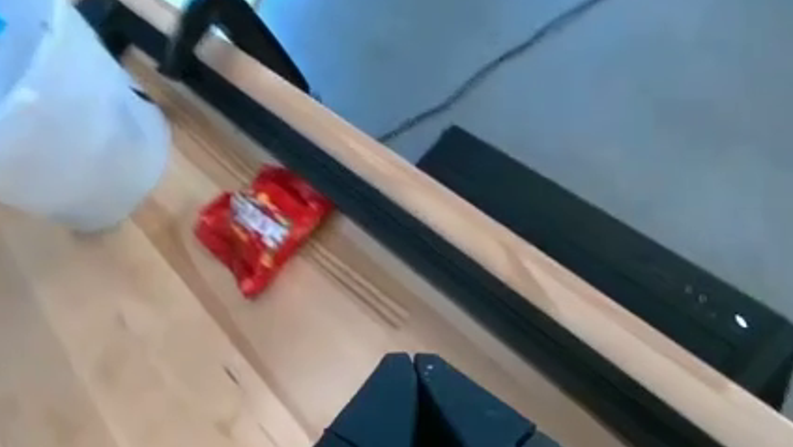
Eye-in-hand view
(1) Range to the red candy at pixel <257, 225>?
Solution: Estimated at 34.6cm.
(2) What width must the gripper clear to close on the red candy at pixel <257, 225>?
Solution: Somewhere near 6.7cm.
